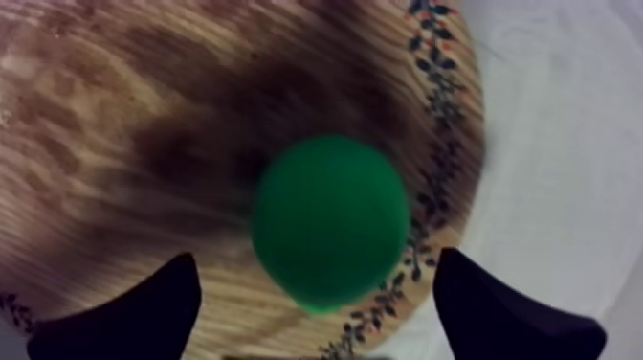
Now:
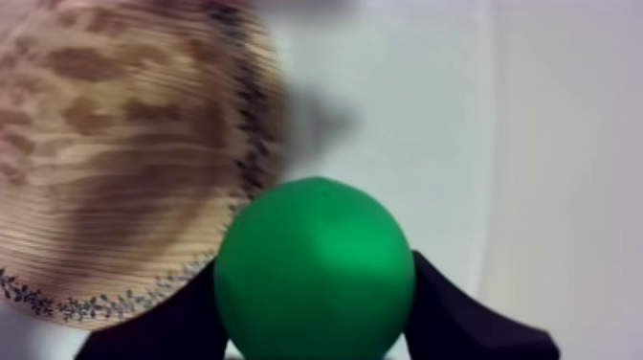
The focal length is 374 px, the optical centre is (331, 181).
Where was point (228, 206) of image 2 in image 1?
[343, 323]
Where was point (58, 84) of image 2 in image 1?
[136, 87]
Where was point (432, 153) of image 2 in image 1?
[571, 297]
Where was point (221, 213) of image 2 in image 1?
[330, 328]
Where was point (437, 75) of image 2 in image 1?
[619, 218]
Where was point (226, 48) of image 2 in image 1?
[428, 125]
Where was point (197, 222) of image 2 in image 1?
[295, 329]
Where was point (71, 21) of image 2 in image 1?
out of view
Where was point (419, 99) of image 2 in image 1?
[592, 241]
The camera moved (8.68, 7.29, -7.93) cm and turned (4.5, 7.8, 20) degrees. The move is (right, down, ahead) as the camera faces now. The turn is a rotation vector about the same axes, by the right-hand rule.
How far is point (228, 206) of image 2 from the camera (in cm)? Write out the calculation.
Same point in image 1: (343, 323)
Lens distortion: too large to triangulate
Estimated depth ≈ 27.0 cm
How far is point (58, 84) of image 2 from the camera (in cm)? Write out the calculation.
Same point in image 1: (136, 87)
Lens distortion: too large to triangulate
Estimated depth ≈ 20.6 cm
